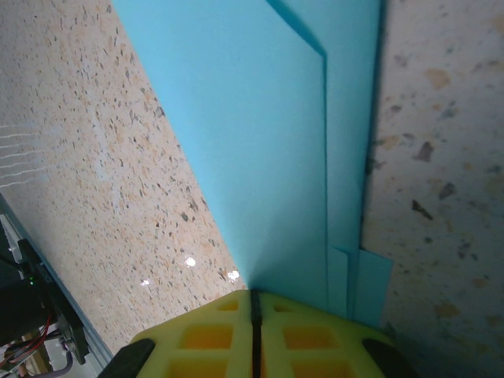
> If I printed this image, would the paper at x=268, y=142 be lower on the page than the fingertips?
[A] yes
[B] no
B
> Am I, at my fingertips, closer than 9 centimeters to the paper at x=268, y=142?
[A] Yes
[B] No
A
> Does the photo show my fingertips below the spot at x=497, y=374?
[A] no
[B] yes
A
